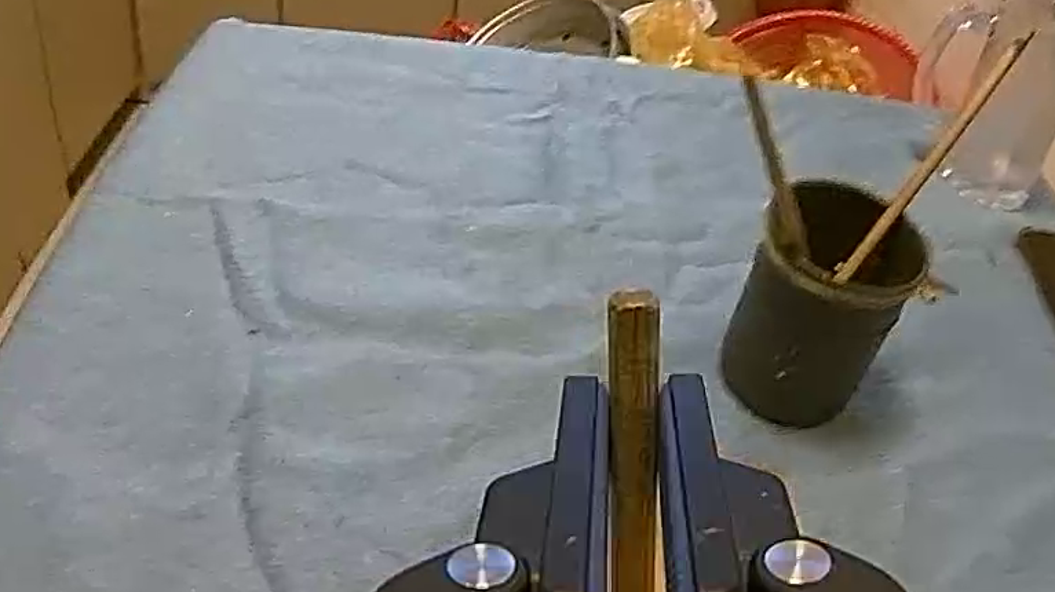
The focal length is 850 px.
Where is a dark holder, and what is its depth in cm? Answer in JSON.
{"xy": [799, 347], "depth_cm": 37.7}
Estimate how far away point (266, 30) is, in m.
0.628
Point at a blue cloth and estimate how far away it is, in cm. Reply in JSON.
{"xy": [332, 280], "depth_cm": 43.2}
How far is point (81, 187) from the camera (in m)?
1.467
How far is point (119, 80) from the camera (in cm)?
157.4
